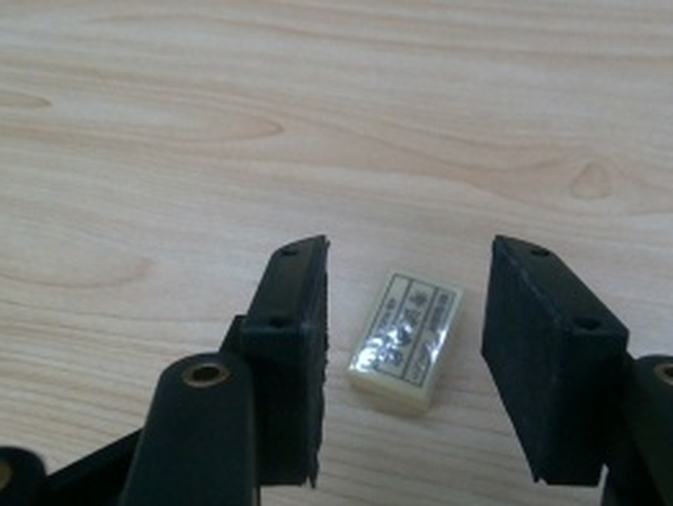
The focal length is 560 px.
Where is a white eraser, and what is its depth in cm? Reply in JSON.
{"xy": [400, 347], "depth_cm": 14.3}
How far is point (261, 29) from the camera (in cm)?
22.7
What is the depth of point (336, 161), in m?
0.19
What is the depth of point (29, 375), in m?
0.17
